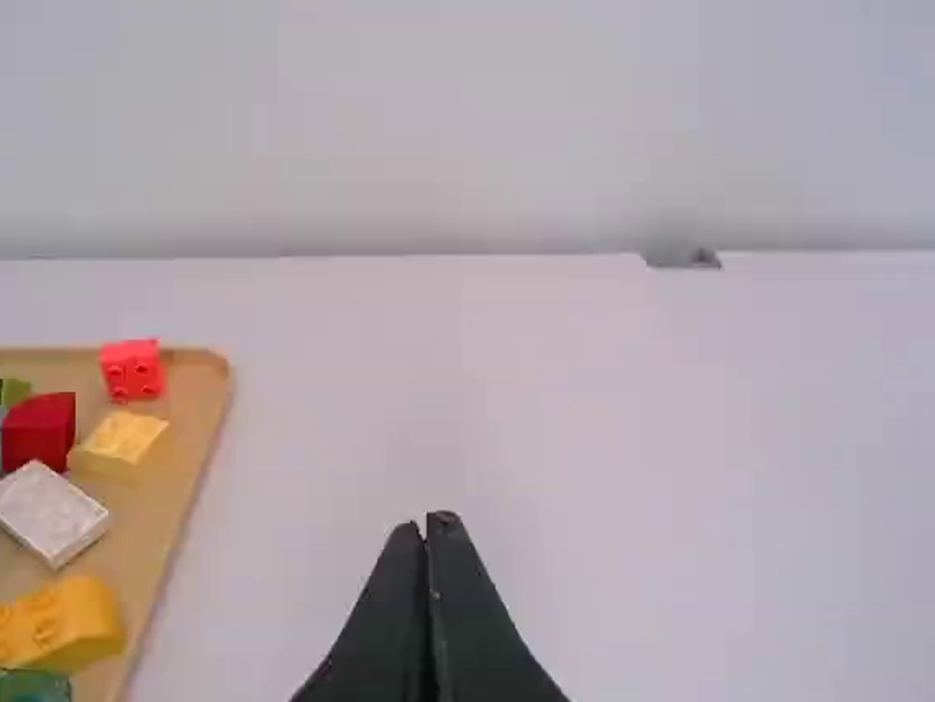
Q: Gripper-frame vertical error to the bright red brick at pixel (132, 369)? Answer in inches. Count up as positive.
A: -4.9
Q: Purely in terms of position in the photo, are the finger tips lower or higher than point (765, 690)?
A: higher
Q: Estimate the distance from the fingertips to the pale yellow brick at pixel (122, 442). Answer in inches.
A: 11.6
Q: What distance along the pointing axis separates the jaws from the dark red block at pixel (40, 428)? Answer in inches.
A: 7.9
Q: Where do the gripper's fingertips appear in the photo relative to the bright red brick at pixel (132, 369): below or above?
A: below
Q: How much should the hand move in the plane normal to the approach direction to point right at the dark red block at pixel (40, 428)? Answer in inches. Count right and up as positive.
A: [-7.8, -4.8]
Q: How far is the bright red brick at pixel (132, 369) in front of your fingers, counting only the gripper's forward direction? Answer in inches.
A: 10.4
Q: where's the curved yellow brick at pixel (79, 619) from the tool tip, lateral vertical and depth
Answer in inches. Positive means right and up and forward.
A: [-5.5, -5.8, 4.2]
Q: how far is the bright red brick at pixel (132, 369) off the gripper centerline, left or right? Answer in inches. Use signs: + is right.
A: -7.0
